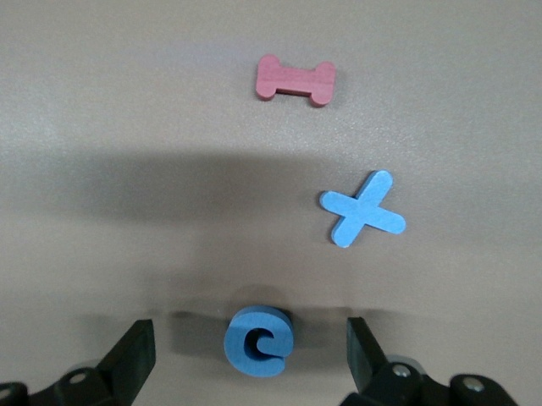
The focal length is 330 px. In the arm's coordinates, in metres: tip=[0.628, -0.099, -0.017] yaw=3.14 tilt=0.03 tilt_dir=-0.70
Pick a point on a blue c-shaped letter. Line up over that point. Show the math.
Blue c-shaped letter: at (260, 340)
Going straight down, the gripper lands at: (251, 323)
Gap right in the picture ≈ 0.006 m
Gap up in the picture ≈ 0.000 m
Picture right, in the arm's axes = (cos(yaw), sin(yaw)) = (cos(3.14), sin(3.14)) = (-1.000, 0.002)
Picture up, in the arm's axes = (-sin(yaw), cos(yaw)) = (-0.002, -1.000)
Move = gap right · picture right + gap up · picture up = 0.006 · (-1.000, 0.002) + 0.000 · (-0.002, -1.000) = (-0.006, 0.000) m
Target = tip + move = (0.628, -0.099) + (-0.006, 0.000) = (0.622, -0.099) m
Distance to move = √((-0.006)² + 0.000²) = 0.006 m
Lined up before moving (within 0.02 m)? 0.006 < 0.02, so yes
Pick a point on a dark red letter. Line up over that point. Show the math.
Dark red letter: at (296, 79)
Going straight down, the gripper lands at: (251, 323)
Gap right in the picture ≈ 0.023 m
Gap up in the picture ≈ 0.113 m
Picture right, in the arm's axes = (cos(yaw), sin(yaw)) = (cos(3.14), sin(3.14)) = (-1.000, 0.002)
Picture up, in the arm's axes = (-sin(yaw), cos(yaw)) = (-0.002, -1.000)
Move = gap right · picture right + gap up · picture up = 0.023 · (-1.000, 0.002) + 0.113 · (-0.002, -1.000) = (-0.023, -0.113) m
Target = tip + move = (0.628, -0.099) + (-0.023, -0.113) = (0.605, -0.212) m
Distance to move = √((-0.023)² + (-0.113)²) = 0.115 m
Lined up before moving (within 0.02 m)? 0.115 ≥ 0.02, so no
